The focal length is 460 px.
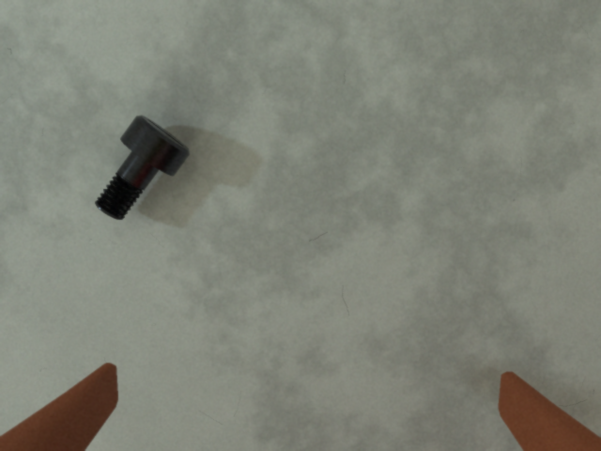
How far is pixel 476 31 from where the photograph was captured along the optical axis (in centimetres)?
17.9

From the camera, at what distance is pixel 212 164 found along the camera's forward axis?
0.593 ft

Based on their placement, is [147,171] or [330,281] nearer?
[147,171]

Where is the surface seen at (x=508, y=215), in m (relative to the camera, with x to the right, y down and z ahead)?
(0.086, -0.004, 0.189)

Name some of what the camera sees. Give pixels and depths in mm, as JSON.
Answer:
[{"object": "bolt", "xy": [141, 164], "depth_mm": 162}]

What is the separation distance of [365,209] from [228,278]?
0.06 m

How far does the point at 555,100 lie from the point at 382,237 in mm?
88

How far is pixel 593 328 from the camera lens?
0.20m

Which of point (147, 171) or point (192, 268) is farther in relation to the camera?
point (192, 268)

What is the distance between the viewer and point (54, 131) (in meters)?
0.18

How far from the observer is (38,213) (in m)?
0.18

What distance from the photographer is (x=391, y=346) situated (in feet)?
0.64

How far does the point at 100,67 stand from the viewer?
0.17m

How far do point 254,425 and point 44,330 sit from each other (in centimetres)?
9.5

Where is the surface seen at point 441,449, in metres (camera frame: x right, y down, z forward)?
(0.062, 0.098, 0.202)

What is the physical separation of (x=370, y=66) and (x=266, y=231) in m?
0.08

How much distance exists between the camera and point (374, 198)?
0.19m
